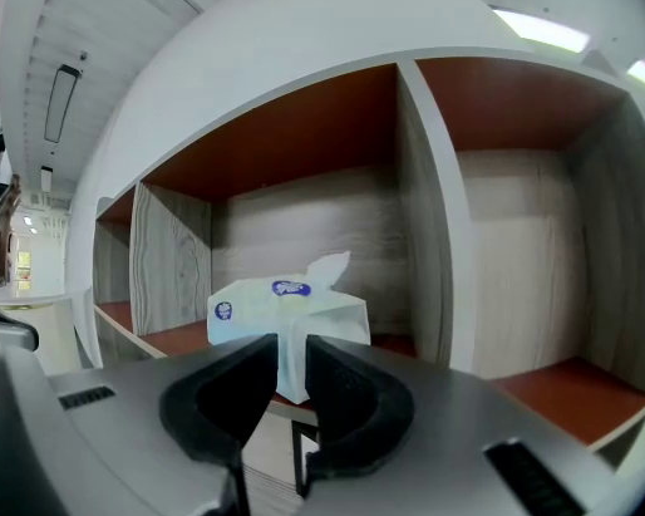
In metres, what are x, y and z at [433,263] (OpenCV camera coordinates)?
(0.065, 0.003, 0.106)

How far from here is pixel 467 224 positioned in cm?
7.4

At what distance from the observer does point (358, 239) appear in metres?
0.217

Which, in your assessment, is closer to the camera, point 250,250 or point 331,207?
point 331,207

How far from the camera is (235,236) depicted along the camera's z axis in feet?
0.890

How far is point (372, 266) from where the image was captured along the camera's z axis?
21.2 cm

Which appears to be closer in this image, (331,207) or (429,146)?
(429,146)

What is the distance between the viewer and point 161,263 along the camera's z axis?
0.661ft

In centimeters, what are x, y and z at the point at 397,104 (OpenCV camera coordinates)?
(6.0, -11.3, 11.6)

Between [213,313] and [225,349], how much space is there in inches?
4.23

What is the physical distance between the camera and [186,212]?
0.792ft

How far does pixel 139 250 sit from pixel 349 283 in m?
0.263

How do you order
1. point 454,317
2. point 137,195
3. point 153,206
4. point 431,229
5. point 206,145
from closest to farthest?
point 454,317
point 431,229
point 206,145
point 137,195
point 153,206

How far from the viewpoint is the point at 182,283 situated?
0.766 ft

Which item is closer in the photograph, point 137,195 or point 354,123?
point 354,123

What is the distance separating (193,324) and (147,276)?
3.85 inches

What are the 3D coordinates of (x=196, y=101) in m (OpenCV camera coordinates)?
(-0.317, -0.412, 0.333)

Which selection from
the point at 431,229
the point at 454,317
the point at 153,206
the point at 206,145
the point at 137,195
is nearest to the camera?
the point at 454,317

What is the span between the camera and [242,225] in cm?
26.7

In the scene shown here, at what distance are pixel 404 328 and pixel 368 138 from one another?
200 mm

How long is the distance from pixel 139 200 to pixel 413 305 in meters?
0.345

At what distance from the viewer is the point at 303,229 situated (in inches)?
9.36

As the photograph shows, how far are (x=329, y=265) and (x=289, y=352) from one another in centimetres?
7.8
